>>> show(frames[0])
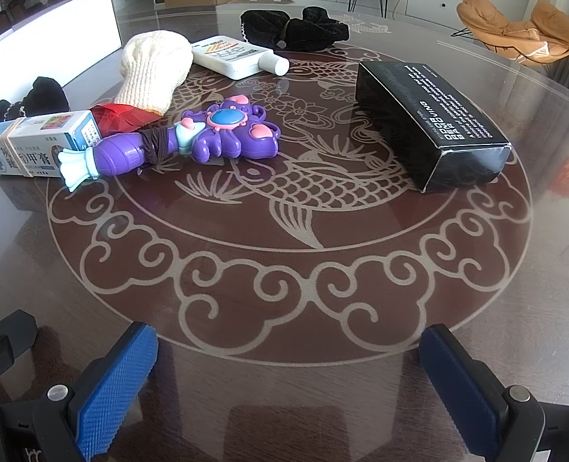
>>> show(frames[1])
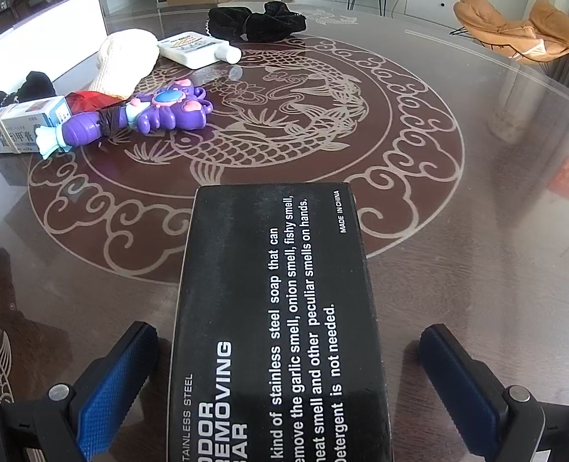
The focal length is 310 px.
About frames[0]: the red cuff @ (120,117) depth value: 6.5 inches
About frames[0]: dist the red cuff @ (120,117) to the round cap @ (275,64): 5.3 inches
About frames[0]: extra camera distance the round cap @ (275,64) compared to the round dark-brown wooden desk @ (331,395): 5.1 inches
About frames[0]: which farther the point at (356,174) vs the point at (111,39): The point at (111,39)
